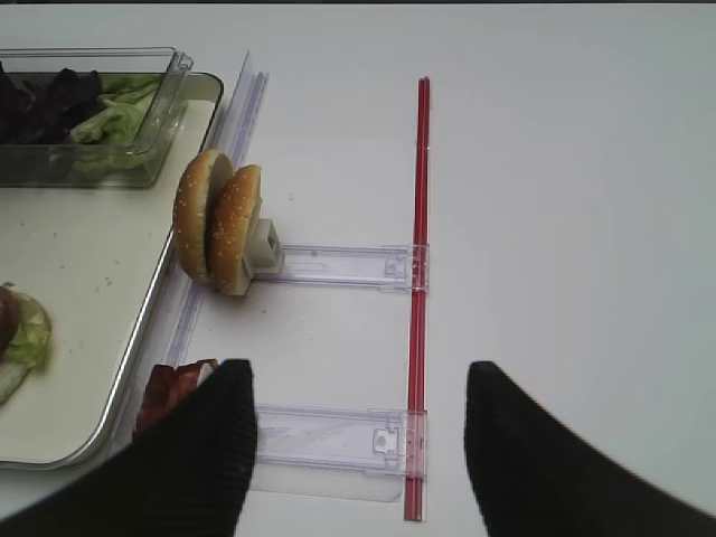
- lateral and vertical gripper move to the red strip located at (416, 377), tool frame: Right by 3.6 centimetres and down by 12.9 centimetres.
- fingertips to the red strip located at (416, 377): 22.6 centimetres.
